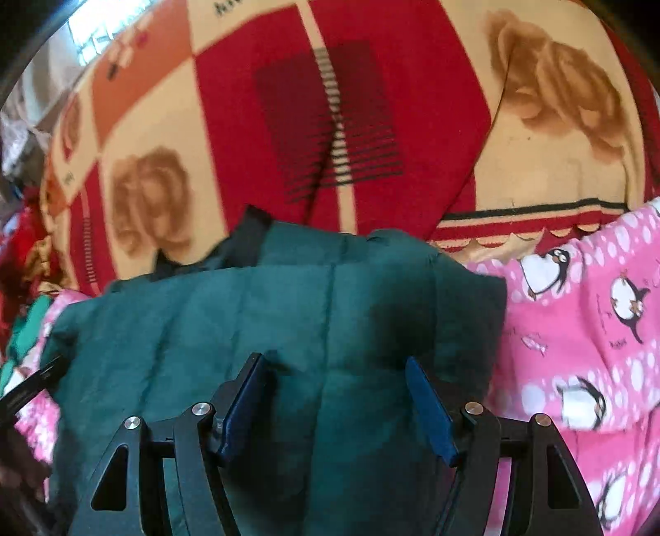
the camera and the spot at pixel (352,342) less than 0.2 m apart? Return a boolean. True
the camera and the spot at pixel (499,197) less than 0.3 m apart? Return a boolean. True
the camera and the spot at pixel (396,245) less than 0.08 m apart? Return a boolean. False
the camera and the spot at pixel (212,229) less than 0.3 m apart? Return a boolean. True
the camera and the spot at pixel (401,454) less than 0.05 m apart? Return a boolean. False
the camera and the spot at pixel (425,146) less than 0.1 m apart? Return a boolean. False
